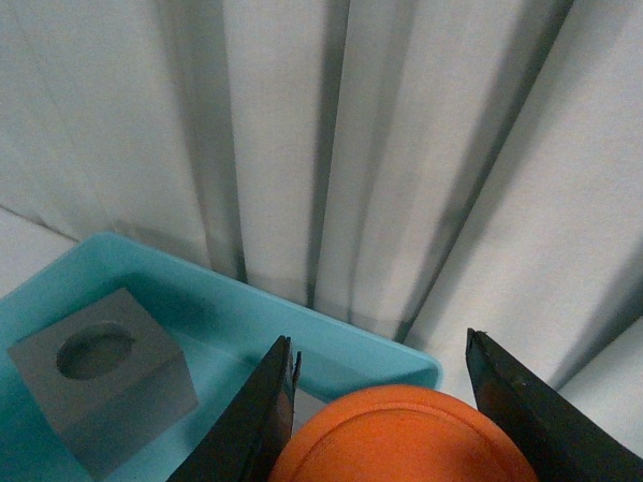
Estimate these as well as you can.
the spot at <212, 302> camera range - 0.38m
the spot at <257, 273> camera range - 0.36m
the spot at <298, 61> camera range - 0.23m
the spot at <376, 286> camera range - 0.31m
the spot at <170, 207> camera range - 0.37m
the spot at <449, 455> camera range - 0.07m
